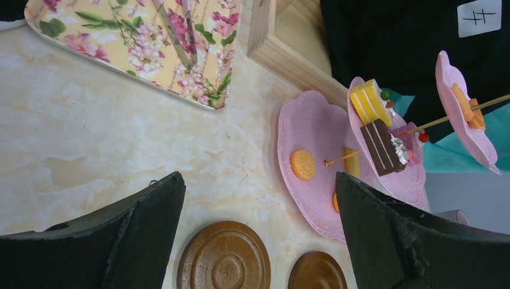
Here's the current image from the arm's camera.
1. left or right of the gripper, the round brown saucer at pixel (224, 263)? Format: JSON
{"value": "left"}
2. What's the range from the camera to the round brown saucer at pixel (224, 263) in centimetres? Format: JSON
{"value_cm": 27.6}
